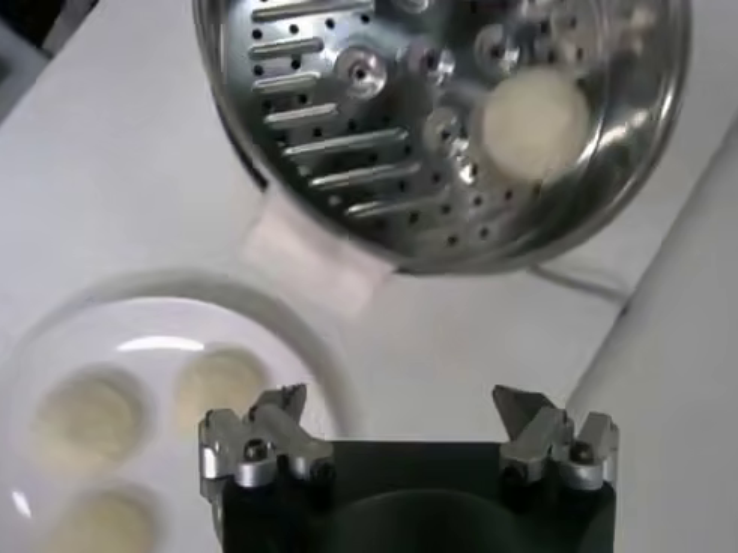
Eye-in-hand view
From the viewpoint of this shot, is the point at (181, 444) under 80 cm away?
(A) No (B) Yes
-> B
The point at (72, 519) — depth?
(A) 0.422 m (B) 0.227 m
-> A
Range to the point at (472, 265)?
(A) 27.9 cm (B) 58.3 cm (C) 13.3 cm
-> A
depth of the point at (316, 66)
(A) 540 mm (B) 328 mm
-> B
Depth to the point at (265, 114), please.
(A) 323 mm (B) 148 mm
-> A
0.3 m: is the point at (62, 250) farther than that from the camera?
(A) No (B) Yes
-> B
